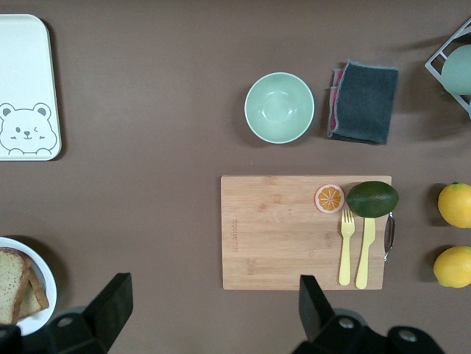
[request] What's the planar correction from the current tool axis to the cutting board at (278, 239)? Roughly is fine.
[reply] 10 cm right and 11 cm down
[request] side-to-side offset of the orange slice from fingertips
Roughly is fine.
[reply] 19 cm right
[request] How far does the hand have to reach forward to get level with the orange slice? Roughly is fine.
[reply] 38 cm
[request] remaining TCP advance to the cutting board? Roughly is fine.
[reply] 40 cm
